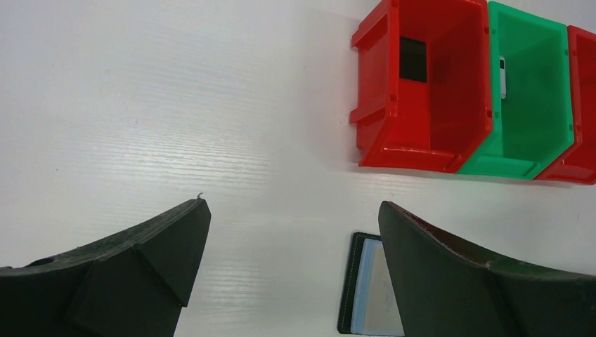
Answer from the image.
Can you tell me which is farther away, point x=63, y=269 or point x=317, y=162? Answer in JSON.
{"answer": "point x=317, y=162"}

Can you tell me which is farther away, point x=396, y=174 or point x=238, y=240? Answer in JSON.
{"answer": "point x=396, y=174"}

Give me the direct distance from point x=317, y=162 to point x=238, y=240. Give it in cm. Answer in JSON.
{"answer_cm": 11.1}

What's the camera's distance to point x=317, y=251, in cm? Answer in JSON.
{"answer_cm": 31.0}

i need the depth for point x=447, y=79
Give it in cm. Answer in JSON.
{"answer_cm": 35.1}

